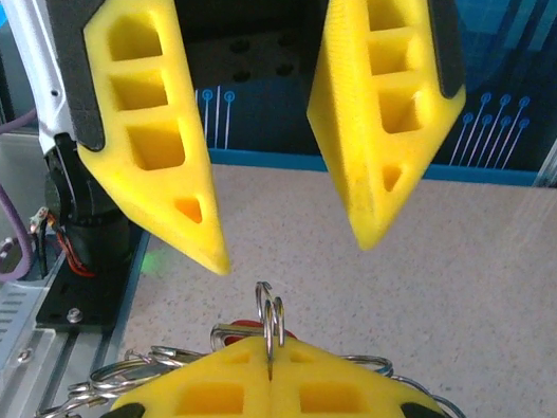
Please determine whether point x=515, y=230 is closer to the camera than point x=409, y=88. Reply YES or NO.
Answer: NO.
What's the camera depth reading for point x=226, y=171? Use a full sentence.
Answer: Looking through the camera, point x=226, y=171 is about 65.5 centimetres away.
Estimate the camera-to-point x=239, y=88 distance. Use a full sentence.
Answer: Point x=239, y=88 appears at a camera distance of 68.6 centimetres.
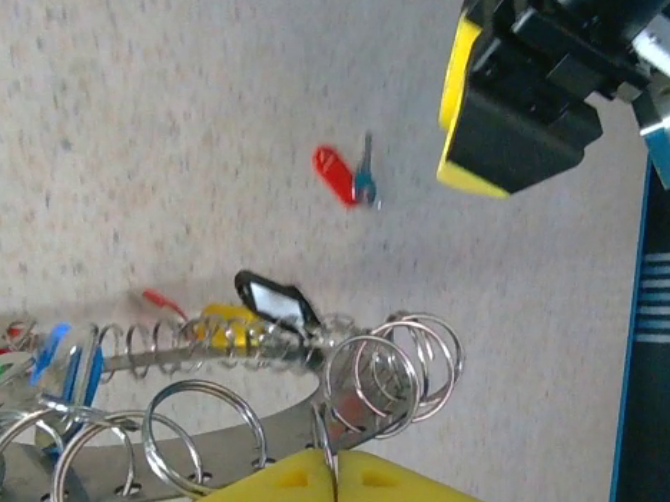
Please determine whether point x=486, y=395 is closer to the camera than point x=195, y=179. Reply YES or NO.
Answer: NO.
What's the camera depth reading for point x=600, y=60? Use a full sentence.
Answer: Looking through the camera, point x=600, y=60 is about 21.4 centimetres away.
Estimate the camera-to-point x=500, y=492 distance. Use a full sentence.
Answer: Point x=500, y=492 appears at a camera distance of 47.7 centimetres.
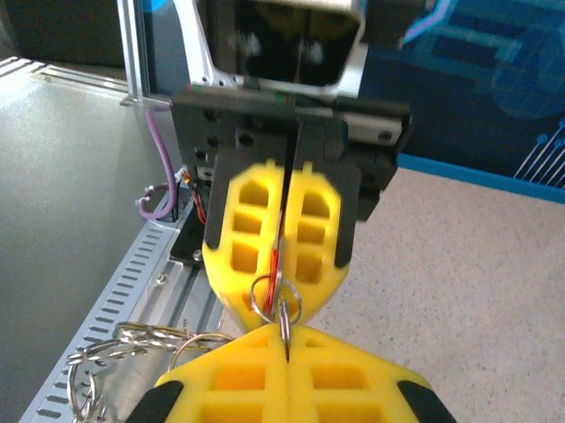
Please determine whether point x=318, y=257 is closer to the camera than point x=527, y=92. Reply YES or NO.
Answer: YES.
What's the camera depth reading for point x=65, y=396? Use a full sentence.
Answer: Looking through the camera, point x=65, y=396 is about 29.1 centimetres away.
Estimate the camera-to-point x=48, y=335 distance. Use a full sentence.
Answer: Point x=48, y=335 appears at a camera distance of 32.7 centimetres.
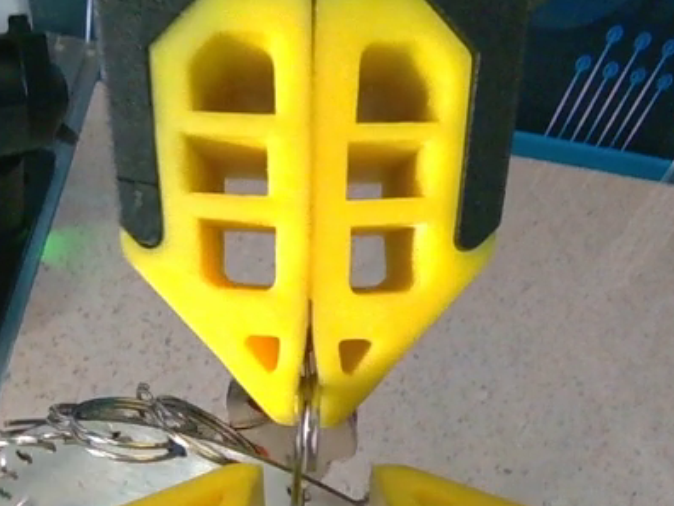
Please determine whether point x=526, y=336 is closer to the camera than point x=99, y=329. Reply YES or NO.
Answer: NO.
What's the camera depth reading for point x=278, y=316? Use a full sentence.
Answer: Looking through the camera, point x=278, y=316 is about 9.2 centimetres away.
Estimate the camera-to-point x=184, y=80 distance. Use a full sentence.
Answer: Point x=184, y=80 appears at a camera distance of 8.0 centimetres.
